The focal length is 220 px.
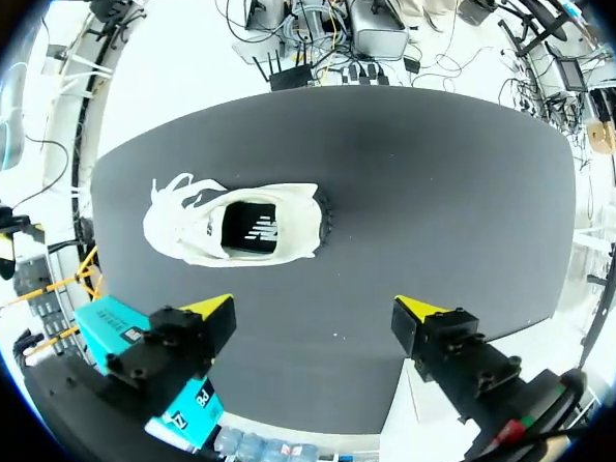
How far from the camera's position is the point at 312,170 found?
0.265 meters

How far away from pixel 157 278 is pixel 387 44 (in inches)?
44.09

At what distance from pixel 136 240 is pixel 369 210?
1.479 ft

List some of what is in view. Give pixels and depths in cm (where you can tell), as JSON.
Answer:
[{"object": "teal shoebox", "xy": [105, 326]}, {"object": "sneaker", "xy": [234, 223], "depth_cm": 24.4}]

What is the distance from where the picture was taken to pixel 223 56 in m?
0.954

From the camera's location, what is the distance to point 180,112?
1073 mm

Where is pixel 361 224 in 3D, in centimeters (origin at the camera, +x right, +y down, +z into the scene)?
(6.7, -0.8, 26.5)

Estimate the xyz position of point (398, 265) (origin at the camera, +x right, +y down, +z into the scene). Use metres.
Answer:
(0.117, 0.046, 0.265)

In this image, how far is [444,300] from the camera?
0.259 metres

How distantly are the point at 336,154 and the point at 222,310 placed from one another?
22.5 centimetres

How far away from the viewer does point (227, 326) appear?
3.75 inches

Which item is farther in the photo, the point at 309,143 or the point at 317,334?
the point at 317,334

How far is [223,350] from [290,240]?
12.73 inches

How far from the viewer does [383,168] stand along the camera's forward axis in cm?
24.9

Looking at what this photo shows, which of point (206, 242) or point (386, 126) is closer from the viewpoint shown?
point (206, 242)

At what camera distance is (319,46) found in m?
0.735

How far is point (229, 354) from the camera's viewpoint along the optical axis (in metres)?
0.351
